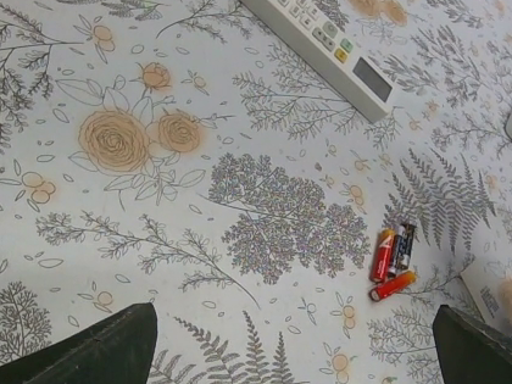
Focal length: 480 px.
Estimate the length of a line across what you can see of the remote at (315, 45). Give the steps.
Actual size ≈ 3.6 cm
Opposite edges: (304, 57), (334, 25)
Size in pixels = √((334 − 304)² + (57 − 25)²) = 44 px
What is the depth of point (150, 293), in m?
0.27
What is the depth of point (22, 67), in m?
0.26
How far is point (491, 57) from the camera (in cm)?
54.1
